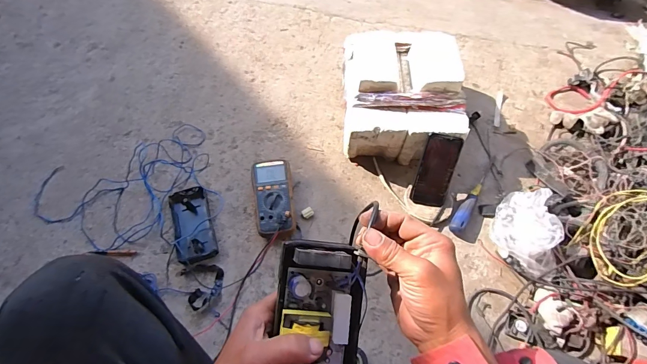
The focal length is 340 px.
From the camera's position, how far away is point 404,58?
0.839m

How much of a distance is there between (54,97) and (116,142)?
0.250 meters

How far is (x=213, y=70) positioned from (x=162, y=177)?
359mm

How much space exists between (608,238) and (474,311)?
12.45 inches

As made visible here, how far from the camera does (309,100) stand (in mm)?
955

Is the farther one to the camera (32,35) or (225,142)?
(32,35)

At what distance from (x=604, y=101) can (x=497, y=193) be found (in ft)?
1.399

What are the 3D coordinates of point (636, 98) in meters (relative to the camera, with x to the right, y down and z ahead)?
(0.825, -0.220, 0.934)

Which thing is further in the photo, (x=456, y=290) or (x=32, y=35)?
(x=32, y=35)

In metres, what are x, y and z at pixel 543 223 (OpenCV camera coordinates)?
(0.463, 0.088, 0.732)

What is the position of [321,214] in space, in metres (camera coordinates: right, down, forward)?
(-0.006, 0.076, 0.798)

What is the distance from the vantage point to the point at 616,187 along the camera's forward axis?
733 mm

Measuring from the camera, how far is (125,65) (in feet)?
3.265

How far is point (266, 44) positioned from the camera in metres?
1.048

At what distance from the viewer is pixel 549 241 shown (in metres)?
0.717

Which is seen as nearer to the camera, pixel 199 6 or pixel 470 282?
pixel 470 282

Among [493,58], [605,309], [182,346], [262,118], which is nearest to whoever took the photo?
[182,346]

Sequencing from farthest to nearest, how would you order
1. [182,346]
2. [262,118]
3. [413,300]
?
[262,118] > [182,346] > [413,300]

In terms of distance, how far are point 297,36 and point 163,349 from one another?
96.1cm

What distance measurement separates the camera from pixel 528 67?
1.037m

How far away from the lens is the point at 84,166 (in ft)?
2.679

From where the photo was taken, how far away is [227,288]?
2.280 feet

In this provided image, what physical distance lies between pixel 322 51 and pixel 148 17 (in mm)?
579
